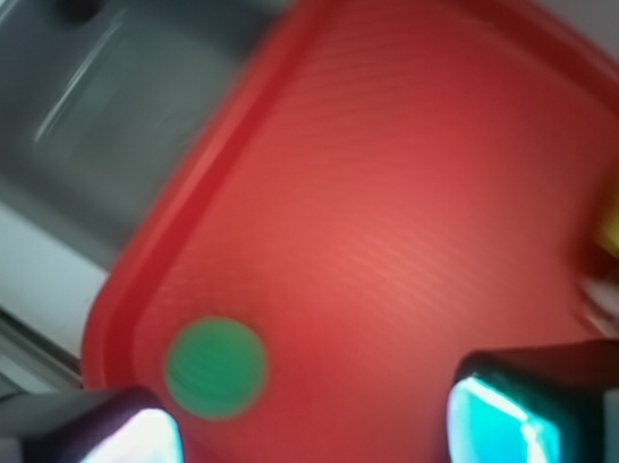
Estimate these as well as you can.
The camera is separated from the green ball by 17.8 centimeters.
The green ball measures 4.8 centimeters across.
